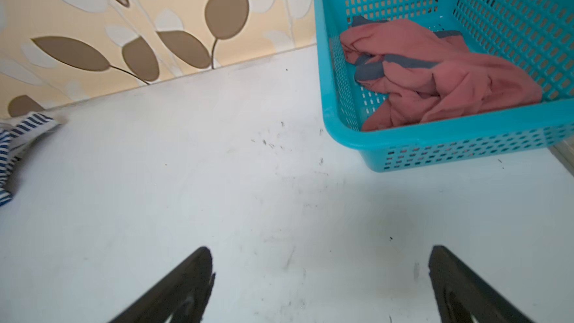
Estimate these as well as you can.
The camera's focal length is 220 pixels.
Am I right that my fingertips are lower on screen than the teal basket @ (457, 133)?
Yes.
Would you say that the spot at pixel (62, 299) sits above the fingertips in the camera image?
No.
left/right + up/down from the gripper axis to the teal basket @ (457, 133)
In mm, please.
Right 95 mm, up 22 mm.
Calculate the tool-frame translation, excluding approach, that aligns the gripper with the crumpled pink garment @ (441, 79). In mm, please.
Right 129 mm, up 33 mm.
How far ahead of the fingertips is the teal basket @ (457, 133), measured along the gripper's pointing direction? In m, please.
0.07 m.
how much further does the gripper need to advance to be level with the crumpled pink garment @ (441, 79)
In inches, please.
6 in.
